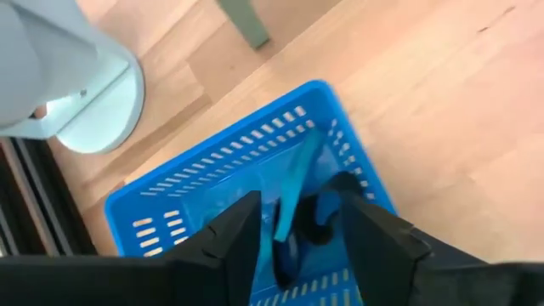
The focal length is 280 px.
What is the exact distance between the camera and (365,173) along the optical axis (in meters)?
0.130

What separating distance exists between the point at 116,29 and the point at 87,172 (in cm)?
13.2

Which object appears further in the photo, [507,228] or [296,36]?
[296,36]

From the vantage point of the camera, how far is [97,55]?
0.208m

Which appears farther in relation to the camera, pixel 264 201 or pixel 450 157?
pixel 264 201

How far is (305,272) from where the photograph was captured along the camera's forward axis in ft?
0.611

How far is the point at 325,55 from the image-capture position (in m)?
0.193

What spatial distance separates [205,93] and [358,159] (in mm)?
139

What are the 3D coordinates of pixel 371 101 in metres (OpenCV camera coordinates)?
(0.065, -0.036, 0.182)

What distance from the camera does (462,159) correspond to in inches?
6.52

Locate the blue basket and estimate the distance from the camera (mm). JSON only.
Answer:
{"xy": [171, 216], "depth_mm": 203}

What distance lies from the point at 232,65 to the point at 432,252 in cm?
19.0

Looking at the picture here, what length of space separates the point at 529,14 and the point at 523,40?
16mm

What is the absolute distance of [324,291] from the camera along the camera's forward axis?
6.44 inches

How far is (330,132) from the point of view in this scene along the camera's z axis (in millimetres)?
174

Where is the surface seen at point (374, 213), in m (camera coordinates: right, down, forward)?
(0.031, 0.018, 0.084)

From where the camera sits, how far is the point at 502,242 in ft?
0.517
